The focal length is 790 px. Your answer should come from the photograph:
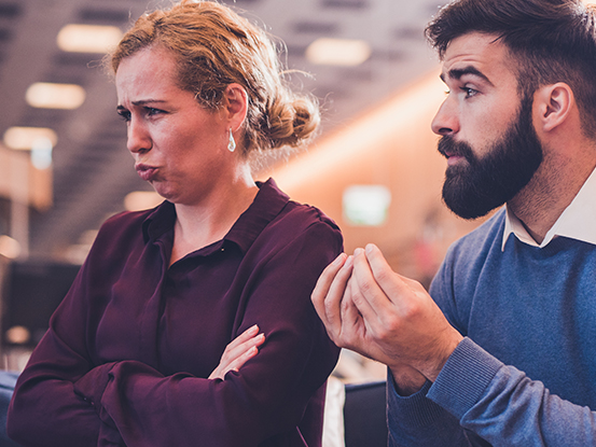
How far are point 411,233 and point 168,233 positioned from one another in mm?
9115

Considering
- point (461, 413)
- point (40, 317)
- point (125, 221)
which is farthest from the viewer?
point (40, 317)

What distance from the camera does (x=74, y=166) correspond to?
15.2 m

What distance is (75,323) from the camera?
1494 mm

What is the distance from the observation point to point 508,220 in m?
1.34

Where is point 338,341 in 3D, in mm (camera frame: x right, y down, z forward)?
(61, 175, 1168)

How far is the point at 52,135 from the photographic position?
12.8 m

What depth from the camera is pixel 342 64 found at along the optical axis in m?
9.05

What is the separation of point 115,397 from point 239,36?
695 mm

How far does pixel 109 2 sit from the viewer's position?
7.29 m

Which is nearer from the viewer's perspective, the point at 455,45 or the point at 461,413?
the point at 461,413

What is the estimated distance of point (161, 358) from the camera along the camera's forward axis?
1.38 meters

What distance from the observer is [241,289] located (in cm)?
137

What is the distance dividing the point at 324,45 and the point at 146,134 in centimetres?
730

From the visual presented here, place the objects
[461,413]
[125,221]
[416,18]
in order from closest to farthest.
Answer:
[461,413] → [125,221] → [416,18]

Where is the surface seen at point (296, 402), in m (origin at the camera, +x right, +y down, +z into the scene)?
(0.00, 0.29, 1.30)

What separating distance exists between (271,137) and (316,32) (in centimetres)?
673

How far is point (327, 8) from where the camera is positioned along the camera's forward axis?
7.36 meters

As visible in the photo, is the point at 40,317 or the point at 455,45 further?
the point at 40,317

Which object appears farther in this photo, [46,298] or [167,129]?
[46,298]

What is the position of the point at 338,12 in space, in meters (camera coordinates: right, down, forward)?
(0.39, -1.99, 7.46)

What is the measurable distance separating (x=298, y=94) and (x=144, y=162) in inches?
17.4

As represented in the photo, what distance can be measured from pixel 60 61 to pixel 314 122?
7967mm
